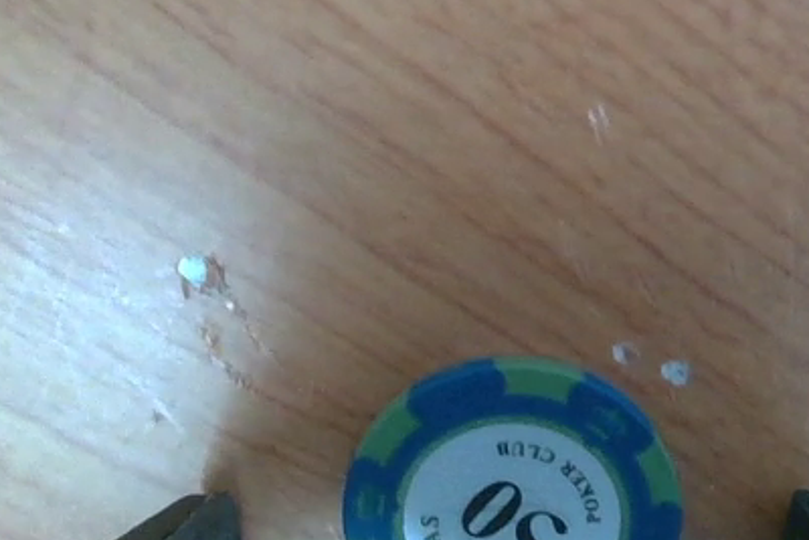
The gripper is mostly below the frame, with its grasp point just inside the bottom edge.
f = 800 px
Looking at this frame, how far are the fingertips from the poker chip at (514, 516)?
approximately 0.4 cm

